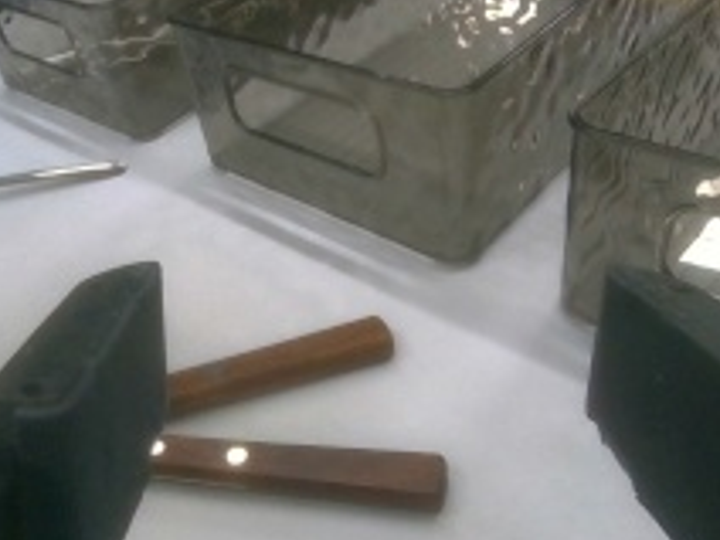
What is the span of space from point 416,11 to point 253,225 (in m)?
0.210

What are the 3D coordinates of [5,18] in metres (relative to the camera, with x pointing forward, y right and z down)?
(0.405, -0.202, -0.143)

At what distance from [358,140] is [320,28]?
0.254ft

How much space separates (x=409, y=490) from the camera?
207 millimetres

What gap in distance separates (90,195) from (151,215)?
42 mm

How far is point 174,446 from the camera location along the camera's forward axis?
0.734 ft

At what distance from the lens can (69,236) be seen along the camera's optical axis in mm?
330

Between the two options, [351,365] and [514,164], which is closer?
[351,365]

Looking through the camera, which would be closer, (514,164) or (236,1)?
(514,164)

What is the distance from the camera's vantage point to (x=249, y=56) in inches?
11.31

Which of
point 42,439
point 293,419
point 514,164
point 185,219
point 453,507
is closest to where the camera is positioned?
point 42,439

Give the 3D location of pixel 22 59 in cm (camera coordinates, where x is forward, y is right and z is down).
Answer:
(41.5, -19.7, -12.3)

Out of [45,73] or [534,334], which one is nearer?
[534,334]

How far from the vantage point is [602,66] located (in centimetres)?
31.6

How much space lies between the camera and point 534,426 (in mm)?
231

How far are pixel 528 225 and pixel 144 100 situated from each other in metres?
0.206

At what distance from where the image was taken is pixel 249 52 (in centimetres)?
28.6

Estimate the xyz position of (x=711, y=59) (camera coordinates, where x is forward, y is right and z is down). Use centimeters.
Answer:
(29.4, 13.6, -8.2)

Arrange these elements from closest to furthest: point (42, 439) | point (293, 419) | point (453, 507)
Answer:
point (42, 439), point (453, 507), point (293, 419)

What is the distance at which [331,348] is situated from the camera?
0.817ft

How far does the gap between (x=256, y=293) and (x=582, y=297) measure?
120 mm

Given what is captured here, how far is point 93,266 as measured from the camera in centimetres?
31.3

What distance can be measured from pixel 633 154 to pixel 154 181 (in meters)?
0.231
